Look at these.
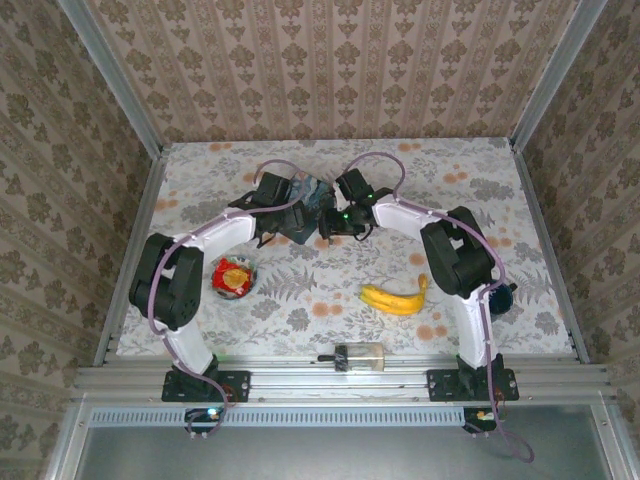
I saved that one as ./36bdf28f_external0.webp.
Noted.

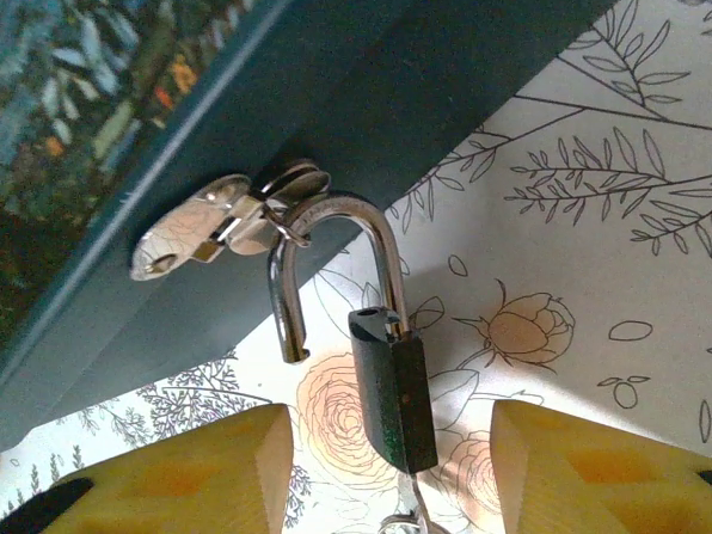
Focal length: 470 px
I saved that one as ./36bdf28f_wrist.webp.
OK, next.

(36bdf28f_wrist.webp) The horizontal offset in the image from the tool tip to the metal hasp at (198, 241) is 2.7 cm left.
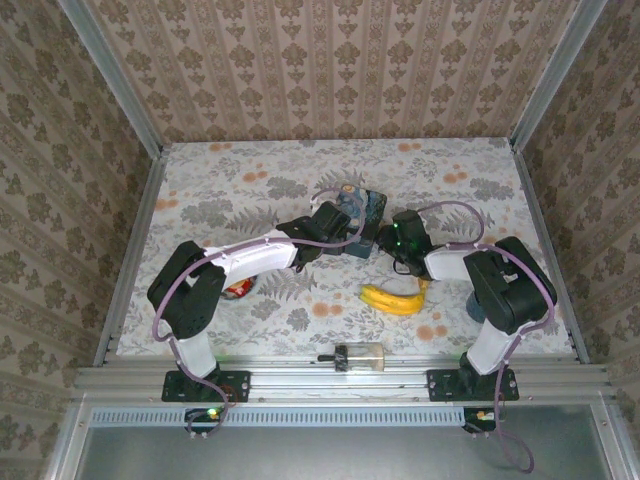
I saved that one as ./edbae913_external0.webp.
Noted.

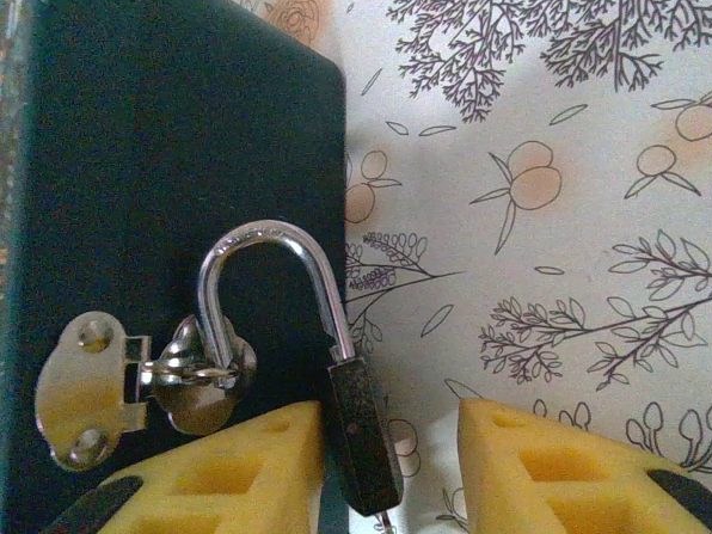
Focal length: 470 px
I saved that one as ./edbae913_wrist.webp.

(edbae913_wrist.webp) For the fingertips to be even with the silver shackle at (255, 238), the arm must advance 0.9 cm.
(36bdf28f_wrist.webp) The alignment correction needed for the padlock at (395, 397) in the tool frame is 0.1 cm right and 0.6 cm up.
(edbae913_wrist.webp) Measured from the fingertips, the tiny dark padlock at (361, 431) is 0.7 cm away.
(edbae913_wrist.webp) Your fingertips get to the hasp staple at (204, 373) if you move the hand 3.1 cm left, 2.0 cm up and 0.8 cm back.
